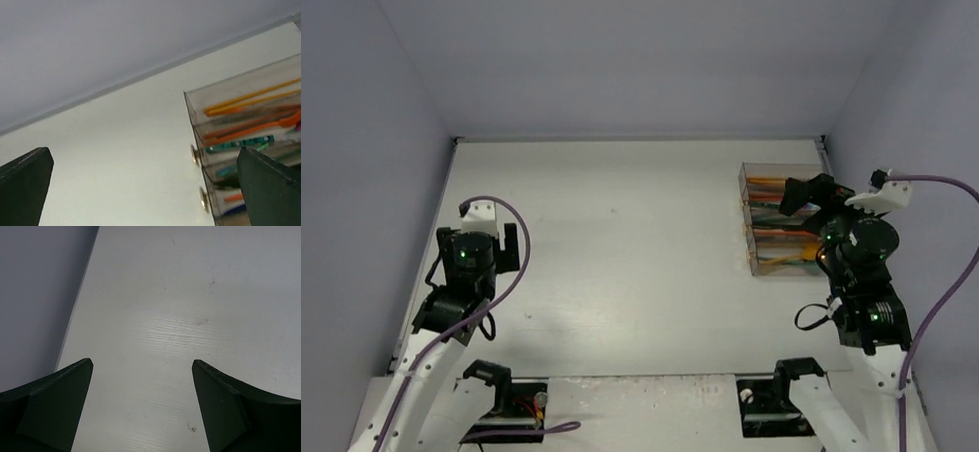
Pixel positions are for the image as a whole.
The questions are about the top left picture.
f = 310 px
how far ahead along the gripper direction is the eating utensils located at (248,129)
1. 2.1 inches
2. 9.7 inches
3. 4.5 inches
2
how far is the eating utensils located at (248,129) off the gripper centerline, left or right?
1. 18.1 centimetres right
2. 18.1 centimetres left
1
